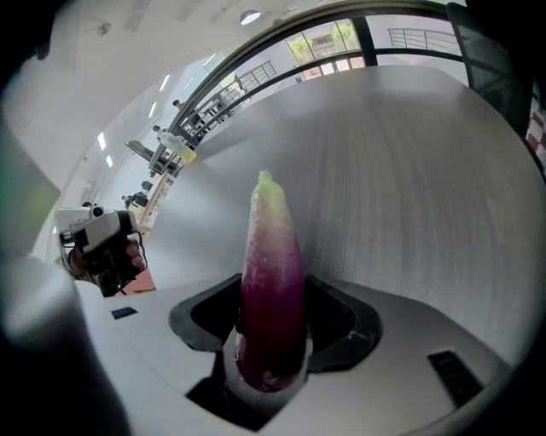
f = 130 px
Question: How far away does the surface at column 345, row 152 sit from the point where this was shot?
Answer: 0.143 m

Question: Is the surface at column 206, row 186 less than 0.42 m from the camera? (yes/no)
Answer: yes

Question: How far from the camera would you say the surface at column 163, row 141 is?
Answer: 0.419 m

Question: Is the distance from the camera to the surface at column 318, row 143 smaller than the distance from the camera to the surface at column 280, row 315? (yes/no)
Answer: no

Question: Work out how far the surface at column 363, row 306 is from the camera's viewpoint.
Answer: 0.046 m

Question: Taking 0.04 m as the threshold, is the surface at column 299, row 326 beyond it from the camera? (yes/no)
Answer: yes

